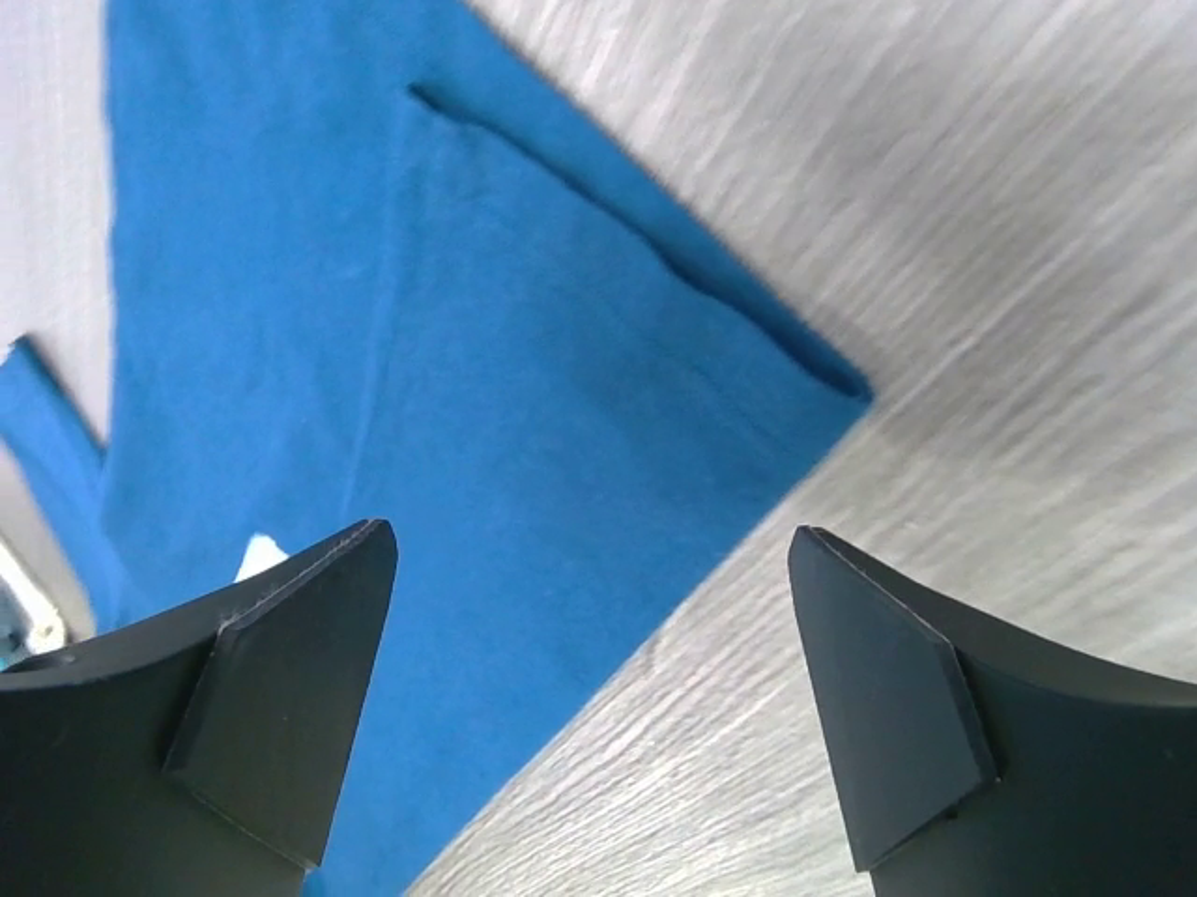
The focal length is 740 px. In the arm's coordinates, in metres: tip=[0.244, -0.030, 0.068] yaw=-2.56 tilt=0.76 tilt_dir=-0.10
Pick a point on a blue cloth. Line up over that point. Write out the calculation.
Blue cloth: pixel (414, 303)
Spot straight below the gripper: (715, 448)
Error right in the picture ≈ -0.108 m
Error up in the picture ≈ 0.023 m
Picture right, in the arm's axes = (cos(yaw), sin(yaw)) = (cos(-2.56), sin(-2.56)) = (-0.836, -0.549)
Picture up, in the arm's axes = (-sin(yaw), cos(yaw)) = (0.549, -0.836)
Move = error right × picture right + error up × picture up = -0.108 × (-0.836, -0.549) + 0.023 × (0.549, -0.836) = (0.103, 0.040) m
New position = tip + move = (0.244, -0.030) + (0.103, 0.040) = (0.347, 0.010) m
Distance to move = √(0.103² + 0.040²) = 0.110 m
Lined up before moving (within 0.02 m)? 0.110 ≥ 0.02, so no
